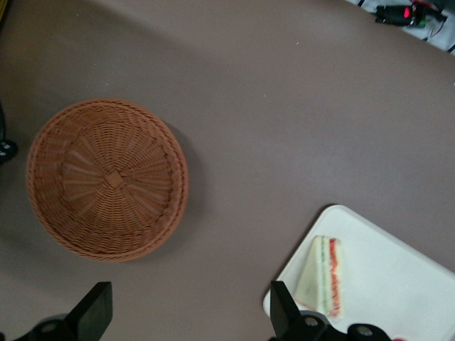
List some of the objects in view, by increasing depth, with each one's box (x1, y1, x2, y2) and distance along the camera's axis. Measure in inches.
brown wicker basket: [27, 99, 188, 261]; 20.5 in
white cutting board: [277, 205, 455, 341]; 21.3 in

